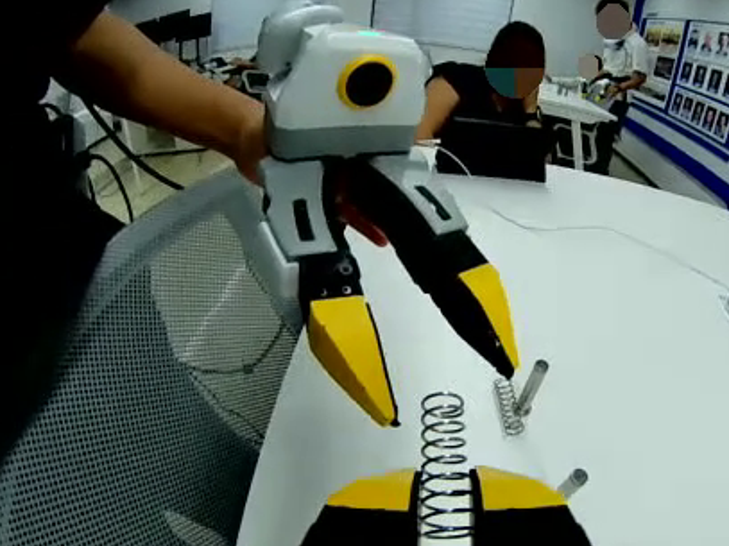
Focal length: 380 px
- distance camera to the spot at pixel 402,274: 43.9 cm.
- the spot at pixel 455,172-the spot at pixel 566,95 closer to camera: The spot at pixel 455,172.
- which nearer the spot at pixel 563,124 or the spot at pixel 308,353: The spot at pixel 308,353.
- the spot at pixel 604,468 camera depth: 22.5 cm.
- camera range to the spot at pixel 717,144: 183.3 cm.
